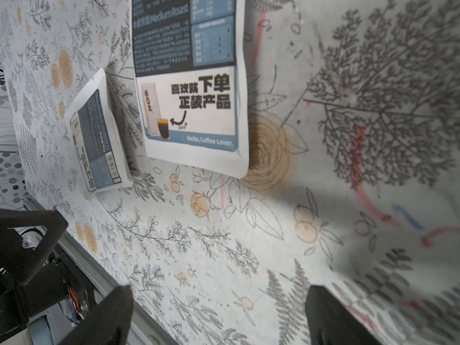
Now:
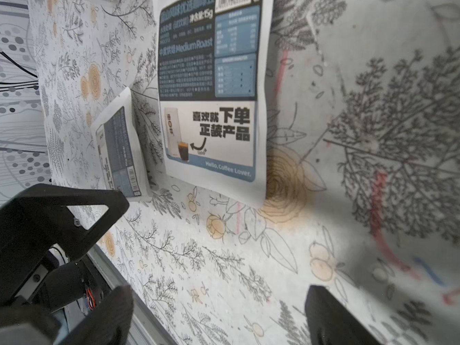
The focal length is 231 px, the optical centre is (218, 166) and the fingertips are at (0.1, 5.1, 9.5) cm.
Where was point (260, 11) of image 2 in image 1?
out of view
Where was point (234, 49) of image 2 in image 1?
[210, 13]
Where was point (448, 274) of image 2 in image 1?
[425, 217]
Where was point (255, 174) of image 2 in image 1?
[238, 143]
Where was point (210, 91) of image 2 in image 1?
[188, 61]
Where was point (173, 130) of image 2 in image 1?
[151, 107]
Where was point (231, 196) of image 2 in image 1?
[215, 170]
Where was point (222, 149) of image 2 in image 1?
[203, 121]
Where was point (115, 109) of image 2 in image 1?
[89, 93]
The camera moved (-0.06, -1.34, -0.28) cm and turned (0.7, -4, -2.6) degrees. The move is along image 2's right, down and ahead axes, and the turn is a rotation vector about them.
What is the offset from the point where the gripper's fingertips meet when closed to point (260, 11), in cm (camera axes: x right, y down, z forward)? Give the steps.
In image 1: out of view, so can't triangulate
Depth ≈ 10.7 cm
Right of the camera ≈ 1.9 cm
Down from the camera ≈ -6.7 cm
Offset = (right, down, depth) - fingertips = (1.9, -6.7, 10.7) - (0.1, 5.1, 9.5) = (1.8, -11.8, 1.2) cm
Is that point where the fingertips would close? no
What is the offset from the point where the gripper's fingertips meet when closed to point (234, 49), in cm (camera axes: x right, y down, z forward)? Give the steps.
In image 1: (210, 13)
Lens distortion: small
Corrected for the turn = (210, 13) rotated by (-0.7, 4, 2.6) degrees = (233, 17)
Parallax in y = 17 - 49 = -32 px
Pixels from centre = 17 - 166 = -149 px
Depth = (focal length * move down - pixels from centre * move ahead) / parallax = (231 * (-1.34) - (-149) * (-0.28)) / (-32) = (-309.54 - 41.72) / (-32) = -351.26 / (-32) = 11.0 cm
Right of the camera ≈ 0.7 cm
Down from the camera ≈ -5.2 cm
Offset = (right, down, depth) - fingertips = (0.7, -5.2, 11.0) - (0.1, 5.1, 9.5) = (0.6, -10.3, 1.5) cm
Is that point where the fingertips would close? no
